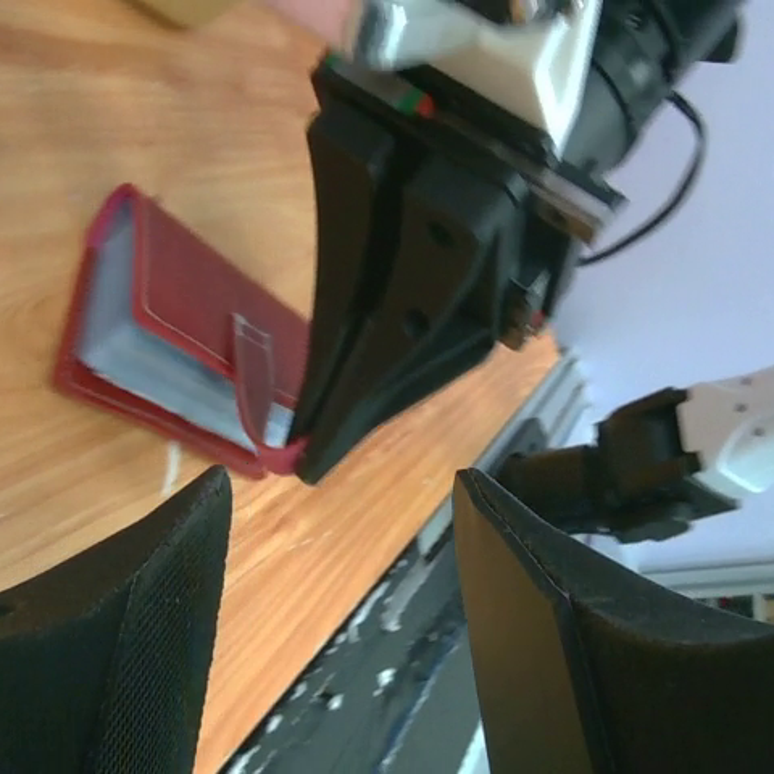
Prompt: In an unaltered print of this photo, which half, left or right, should you tell a friend to check for the white fleck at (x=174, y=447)?
Response: left

Prompt: Would the white fleck be on the left or right hand side of a person looking over the camera's shoulder?
Response: left

